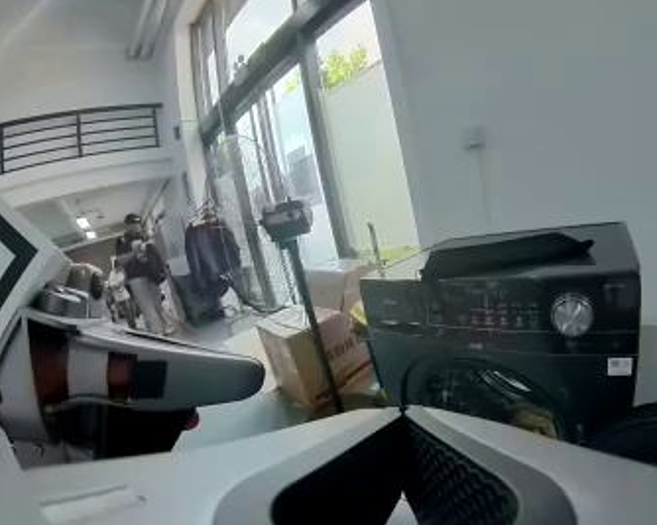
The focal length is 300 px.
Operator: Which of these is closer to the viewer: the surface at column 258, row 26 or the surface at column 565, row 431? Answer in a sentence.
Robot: The surface at column 565, row 431 is in front.
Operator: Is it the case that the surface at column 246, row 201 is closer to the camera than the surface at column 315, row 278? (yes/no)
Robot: No
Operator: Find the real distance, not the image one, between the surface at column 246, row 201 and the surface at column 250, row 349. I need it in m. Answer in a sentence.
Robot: The distance is about 1.7 m.
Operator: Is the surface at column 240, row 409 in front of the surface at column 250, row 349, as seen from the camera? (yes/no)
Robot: Yes
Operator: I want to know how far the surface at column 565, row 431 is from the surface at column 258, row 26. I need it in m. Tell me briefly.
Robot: approx 3.6 m
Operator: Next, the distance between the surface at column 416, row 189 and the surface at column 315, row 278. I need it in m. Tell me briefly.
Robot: Roughly 0.9 m in a straight line.
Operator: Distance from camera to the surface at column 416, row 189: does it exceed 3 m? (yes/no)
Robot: No
